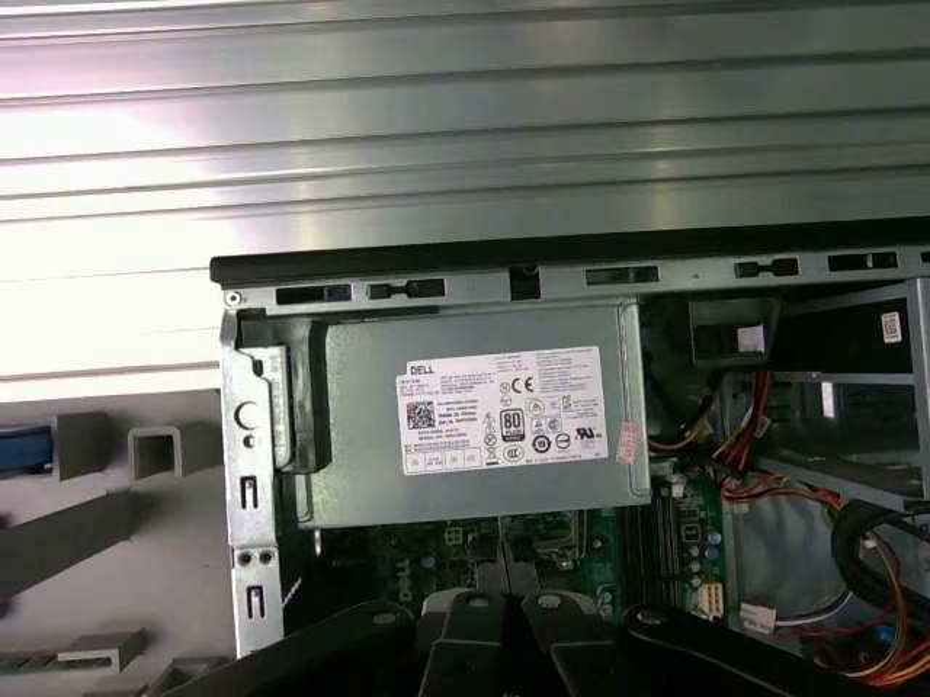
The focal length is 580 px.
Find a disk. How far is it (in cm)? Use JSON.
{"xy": [26, 449], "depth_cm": 30.4}
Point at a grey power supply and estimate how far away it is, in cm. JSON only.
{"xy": [465, 421], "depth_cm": 21.5}
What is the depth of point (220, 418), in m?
0.363
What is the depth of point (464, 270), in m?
0.206
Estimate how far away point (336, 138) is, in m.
0.372
